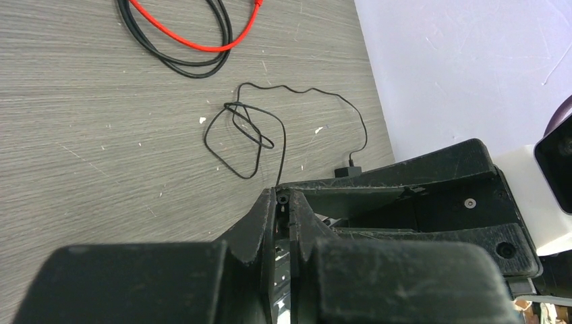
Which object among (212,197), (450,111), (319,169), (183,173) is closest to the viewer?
(183,173)

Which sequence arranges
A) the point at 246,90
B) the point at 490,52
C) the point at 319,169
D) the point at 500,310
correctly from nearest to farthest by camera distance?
the point at 500,310 < the point at 246,90 < the point at 319,169 < the point at 490,52

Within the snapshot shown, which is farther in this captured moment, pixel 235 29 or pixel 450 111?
pixel 450 111

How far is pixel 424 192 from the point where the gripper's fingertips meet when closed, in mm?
85

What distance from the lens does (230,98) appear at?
395mm

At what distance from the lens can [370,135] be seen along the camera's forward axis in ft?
2.18

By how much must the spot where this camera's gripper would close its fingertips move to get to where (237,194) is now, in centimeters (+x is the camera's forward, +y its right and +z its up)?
(22.7, -6.0, -2.2)

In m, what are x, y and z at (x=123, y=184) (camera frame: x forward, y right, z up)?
(0.283, -0.159, -0.020)

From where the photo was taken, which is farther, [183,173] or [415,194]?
[183,173]

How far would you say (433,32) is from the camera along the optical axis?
64.5 centimetres

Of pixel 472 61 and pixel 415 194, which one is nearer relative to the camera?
pixel 415 194

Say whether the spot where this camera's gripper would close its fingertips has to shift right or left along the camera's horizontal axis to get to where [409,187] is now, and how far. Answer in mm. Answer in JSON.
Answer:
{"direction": "right", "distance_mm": 71}

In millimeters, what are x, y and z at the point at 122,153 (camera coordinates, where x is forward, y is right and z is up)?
(287, -162, 10)

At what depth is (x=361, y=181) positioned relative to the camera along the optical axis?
165mm

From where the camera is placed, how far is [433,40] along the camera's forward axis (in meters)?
0.65

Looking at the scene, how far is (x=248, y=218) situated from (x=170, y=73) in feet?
0.96

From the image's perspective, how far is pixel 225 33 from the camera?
1.321 ft

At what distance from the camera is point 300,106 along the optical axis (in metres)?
0.50

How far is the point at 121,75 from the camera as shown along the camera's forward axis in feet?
0.98

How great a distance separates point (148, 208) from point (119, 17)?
20.4 cm

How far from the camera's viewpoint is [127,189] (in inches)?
11.23

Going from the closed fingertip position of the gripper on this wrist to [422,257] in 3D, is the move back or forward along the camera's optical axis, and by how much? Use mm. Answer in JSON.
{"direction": "back", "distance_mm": 116}

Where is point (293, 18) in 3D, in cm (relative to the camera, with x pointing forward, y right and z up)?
(52.8, 1.4, 26.4)

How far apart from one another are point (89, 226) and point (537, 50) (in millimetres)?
754

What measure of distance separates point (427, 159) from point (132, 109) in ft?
0.92

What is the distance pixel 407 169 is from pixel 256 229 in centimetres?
10.9

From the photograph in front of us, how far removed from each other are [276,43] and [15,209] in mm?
399
